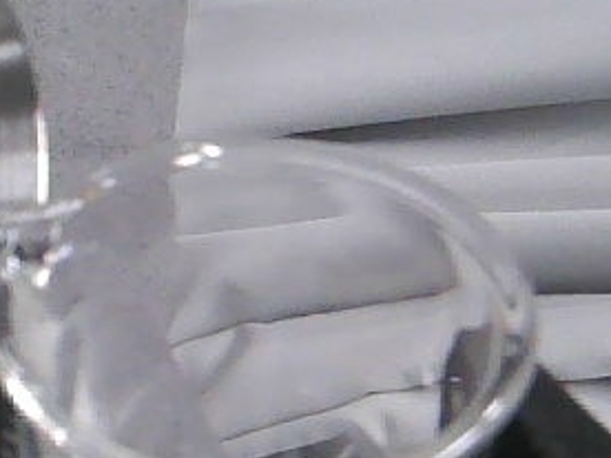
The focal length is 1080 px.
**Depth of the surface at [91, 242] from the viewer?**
about 11 cm

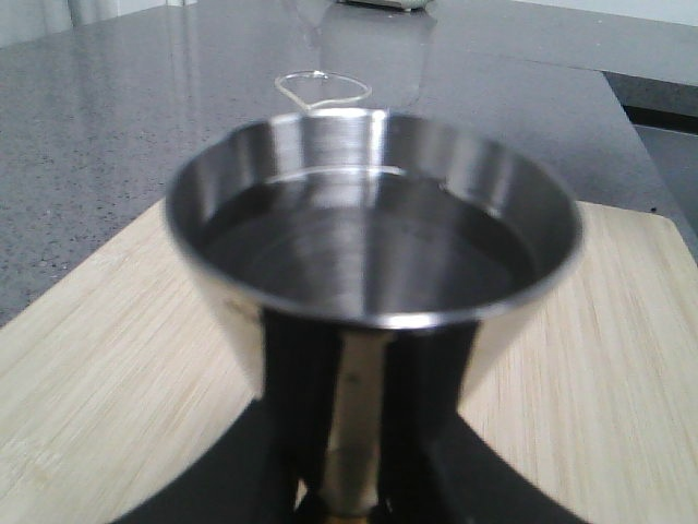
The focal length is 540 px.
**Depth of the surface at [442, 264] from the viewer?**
about 9 cm

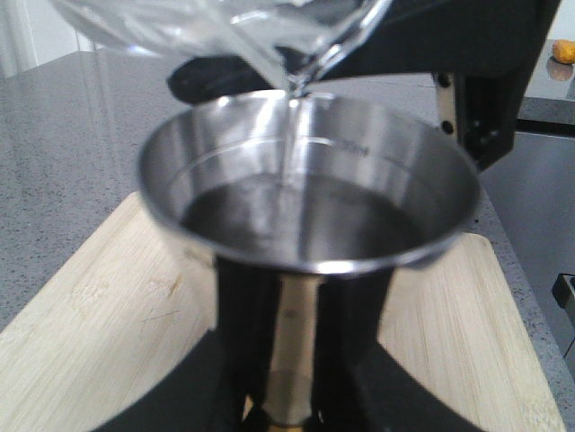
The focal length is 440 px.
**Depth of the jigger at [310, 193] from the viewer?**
about 9 cm

